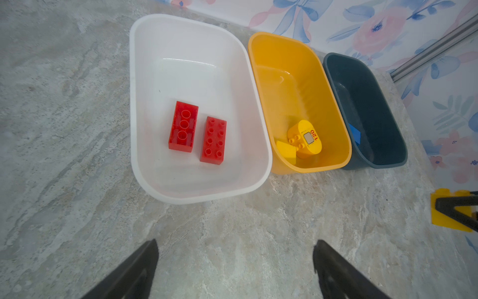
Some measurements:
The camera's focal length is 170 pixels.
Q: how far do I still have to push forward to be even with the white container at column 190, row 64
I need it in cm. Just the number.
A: 27.1
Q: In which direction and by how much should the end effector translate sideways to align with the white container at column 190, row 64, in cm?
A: left by 7.6
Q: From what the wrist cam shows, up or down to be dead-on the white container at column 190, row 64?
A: up
